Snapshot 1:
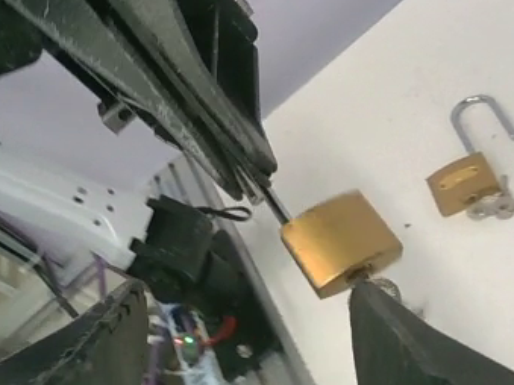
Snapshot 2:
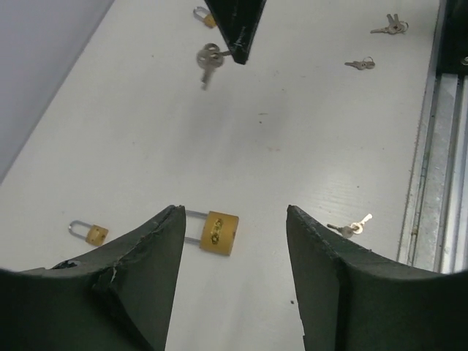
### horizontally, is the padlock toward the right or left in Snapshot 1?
right

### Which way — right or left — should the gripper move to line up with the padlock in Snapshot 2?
left

